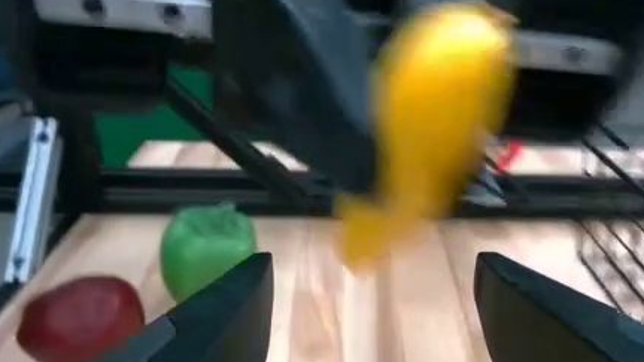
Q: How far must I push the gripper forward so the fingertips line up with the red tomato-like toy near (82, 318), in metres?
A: About 0.17 m
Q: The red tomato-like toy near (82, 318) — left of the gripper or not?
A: Yes
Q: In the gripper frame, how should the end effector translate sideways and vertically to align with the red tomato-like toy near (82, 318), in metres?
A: Left 0.18 m, down 0.13 m
